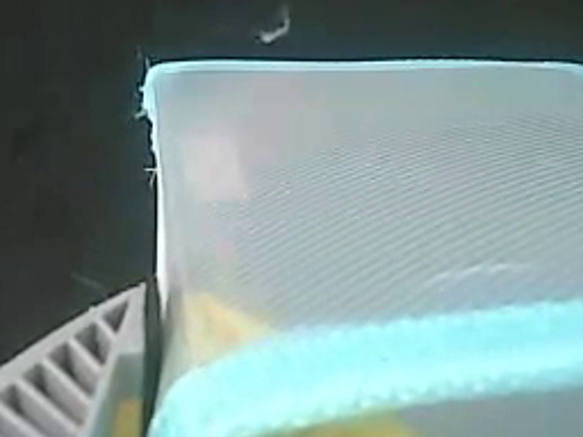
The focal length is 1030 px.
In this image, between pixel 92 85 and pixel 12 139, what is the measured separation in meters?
0.03

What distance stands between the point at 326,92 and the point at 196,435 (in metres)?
0.19

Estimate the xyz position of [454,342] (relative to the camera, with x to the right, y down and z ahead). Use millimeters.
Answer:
(17, 13, 110)

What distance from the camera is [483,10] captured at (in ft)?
0.96

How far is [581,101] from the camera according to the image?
0.927ft

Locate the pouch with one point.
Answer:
(472, 208)

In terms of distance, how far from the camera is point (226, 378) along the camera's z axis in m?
0.10

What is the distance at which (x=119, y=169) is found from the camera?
0.938 feet

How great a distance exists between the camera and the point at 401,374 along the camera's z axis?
0.11 m

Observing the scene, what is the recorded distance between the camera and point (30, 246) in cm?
28.3

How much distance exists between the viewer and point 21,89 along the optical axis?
28.7cm

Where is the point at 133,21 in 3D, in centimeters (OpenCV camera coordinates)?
(-4.5, -5.6, 28.9)

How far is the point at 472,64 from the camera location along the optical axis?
0.29 meters
